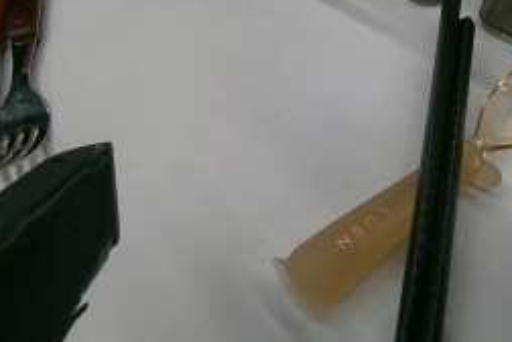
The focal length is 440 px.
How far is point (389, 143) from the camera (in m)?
0.166
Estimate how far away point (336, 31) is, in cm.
21.2
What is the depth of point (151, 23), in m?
0.234
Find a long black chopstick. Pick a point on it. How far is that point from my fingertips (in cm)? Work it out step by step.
Where the fingertips would meet: pixel (317, 150), depth ≈ 11.2 cm
Long black chopstick: pixel (417, 322), depth ≈ 11.5 cm
Forward = object depth − fingertip depth = 11.5 − 11.2 = 0.3 cm
Right of the fingertips ≈ 2.7 cm
Down from the fingertips ≈ 4.5 cm
Total distance = √(forward² + right² + down²) = √(0.3² + 2.7² + 4.5²) = 5.3 cm
